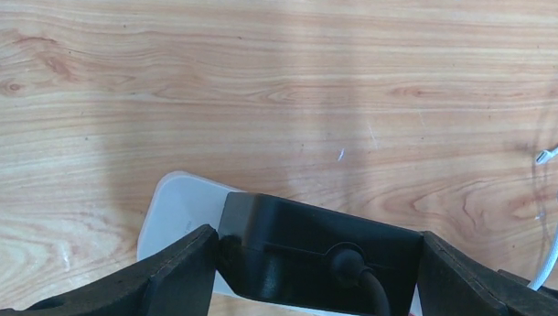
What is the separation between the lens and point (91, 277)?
0.613ft

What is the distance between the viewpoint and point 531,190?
10.28 inches

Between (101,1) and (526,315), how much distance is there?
198 mm

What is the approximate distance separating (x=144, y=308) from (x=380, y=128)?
0.173 meters

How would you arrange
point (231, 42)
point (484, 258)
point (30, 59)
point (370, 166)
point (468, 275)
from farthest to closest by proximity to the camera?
1. point (484, 258)
2. point (370, 166)
3. point (231, 42)
4. point (30, 59)
5. point (468, 275)

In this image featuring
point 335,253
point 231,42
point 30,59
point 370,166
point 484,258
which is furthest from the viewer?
point 484,258

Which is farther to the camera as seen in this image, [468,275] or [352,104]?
[352,104]

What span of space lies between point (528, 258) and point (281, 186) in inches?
7.62

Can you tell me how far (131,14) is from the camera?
19.0 centimetres

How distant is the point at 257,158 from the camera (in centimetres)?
20.7

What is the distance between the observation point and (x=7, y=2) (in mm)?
178

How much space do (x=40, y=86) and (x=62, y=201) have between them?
0.050 meters

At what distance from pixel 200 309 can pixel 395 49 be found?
0.178 metres

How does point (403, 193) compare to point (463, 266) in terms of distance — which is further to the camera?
point (403, 193)

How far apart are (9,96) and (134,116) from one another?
4.8 cm

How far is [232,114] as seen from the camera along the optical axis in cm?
20.3

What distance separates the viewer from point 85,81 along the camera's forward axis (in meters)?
0.185

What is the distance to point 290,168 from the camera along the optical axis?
212 mm

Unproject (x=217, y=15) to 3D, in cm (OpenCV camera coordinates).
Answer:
(-2.9, -6.9, 20.1)

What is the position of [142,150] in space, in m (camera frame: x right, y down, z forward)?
(-0.063, -0.003, 0.192)

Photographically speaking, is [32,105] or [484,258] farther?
[484,258]

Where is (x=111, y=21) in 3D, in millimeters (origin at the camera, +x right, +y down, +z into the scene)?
(-74, -60, 188)

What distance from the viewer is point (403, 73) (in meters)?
0.231
